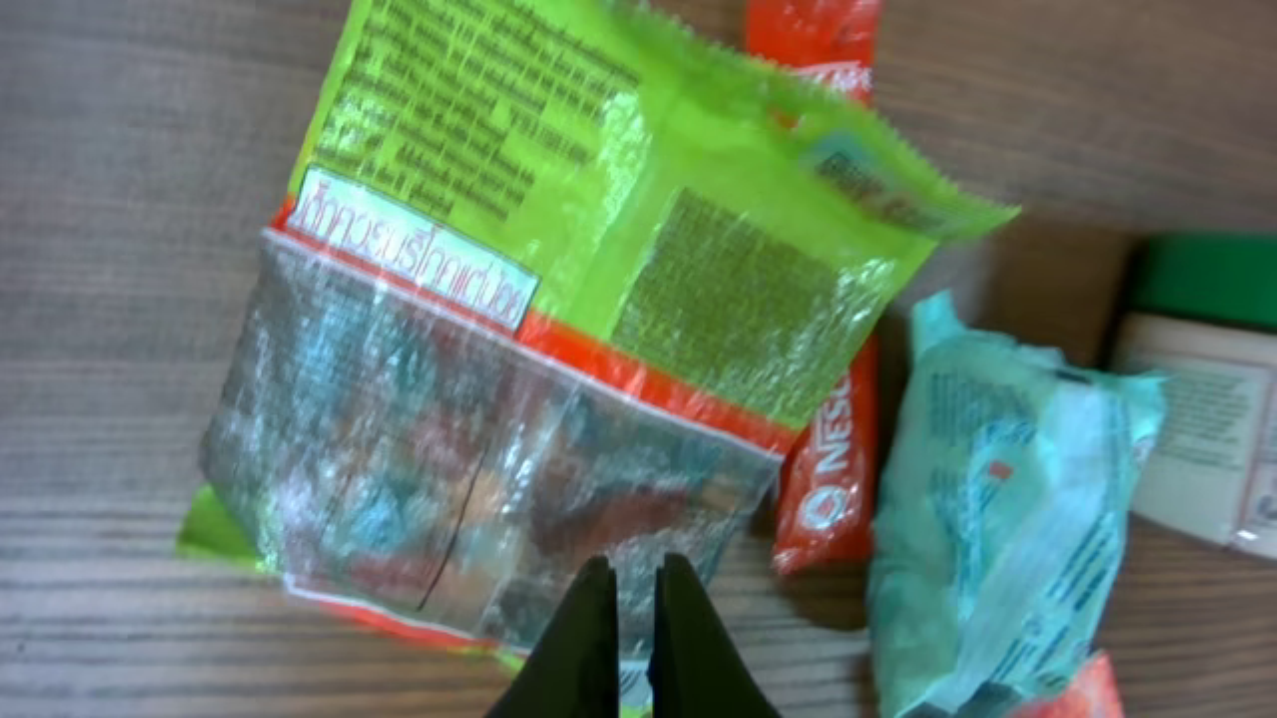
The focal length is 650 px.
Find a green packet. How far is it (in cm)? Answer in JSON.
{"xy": [605, 230], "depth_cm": 14.0}
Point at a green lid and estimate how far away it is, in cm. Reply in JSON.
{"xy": [1204, 278], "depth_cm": 17.3}
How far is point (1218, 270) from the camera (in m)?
0.171
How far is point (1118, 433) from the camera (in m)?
0.164
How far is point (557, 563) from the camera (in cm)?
14.9
